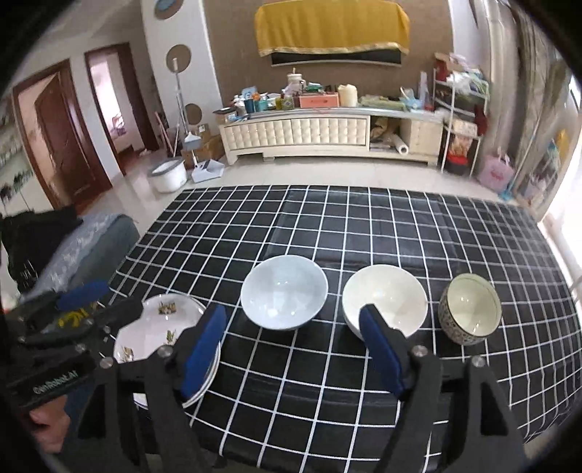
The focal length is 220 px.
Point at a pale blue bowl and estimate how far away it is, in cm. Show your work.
Location: (284, 293)
Opposite edges: (240, 292), (327, 292)
Span in the image = 327 - 240 = 87 px
Real span ~ 11.3 cm
Depth = focal length * real span / span in the image = 220 * 11.3 / 87 = 28.6 cm
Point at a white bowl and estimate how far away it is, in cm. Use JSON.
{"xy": [385, 298], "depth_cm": 28.7}
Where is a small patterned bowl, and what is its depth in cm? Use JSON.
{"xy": [471, 308], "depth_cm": 24.6}
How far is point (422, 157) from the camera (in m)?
1.39
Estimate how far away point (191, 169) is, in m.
1.69
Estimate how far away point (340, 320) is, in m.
0.29
